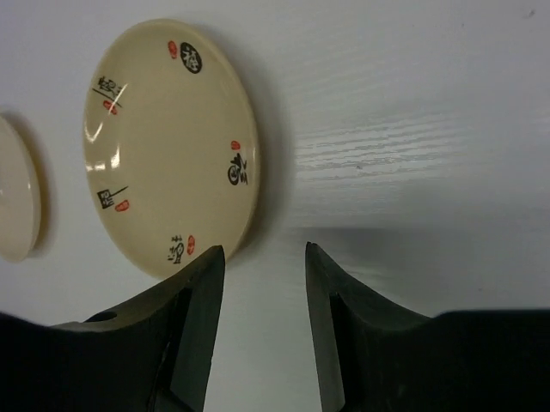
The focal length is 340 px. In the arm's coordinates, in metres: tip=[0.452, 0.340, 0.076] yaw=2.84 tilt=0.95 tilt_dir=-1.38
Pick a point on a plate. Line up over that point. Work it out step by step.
Plate: pixel (20, 190)
Where the gripper would land: (300, 241)
Error right in the image ≈ -0.308 m
Error up in the image ≈ 0.026 m
Image right, in the arm's axes = (cos(yaw), sin(yaw)) = (cos(2.84), sin(2.84)) = (-0.955, 0.297)
Image up, in the arm's axes = (-sin(yaw), cos(yaw)) = (-0.297, -0.955)
Move = error right × image right + error up × image up = -0.308 × (-0.955, 0.297) + 0.026 × (-0.297, -0.955) = (0.286, -0.116) m
New position = tip + move = (0.452, 0.340) + (0.286, -0.116) = (0.738, 0.224) m
Distance to move = √(0.286² + (-0.116)²) = 0.309 m
Lined up before the move (within 0.02 m)? 0.309 ≥ 0.02, so no
